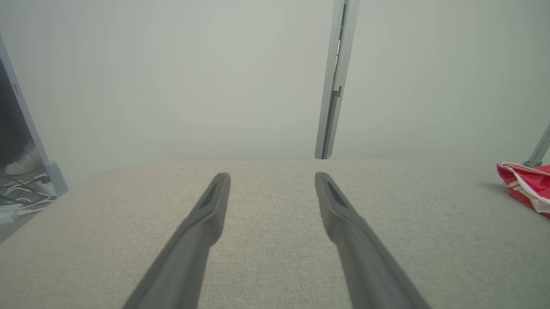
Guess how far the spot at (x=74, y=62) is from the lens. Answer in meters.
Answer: 0.633 m.
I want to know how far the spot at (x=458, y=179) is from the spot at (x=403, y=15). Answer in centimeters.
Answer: 56.3 cm.
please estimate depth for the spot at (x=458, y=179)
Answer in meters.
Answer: 0.417 m.
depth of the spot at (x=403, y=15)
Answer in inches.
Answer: 26.7 in.
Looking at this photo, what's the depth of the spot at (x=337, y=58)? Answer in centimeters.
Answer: 70.2 cm.
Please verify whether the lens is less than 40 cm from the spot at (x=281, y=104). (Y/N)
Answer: N.
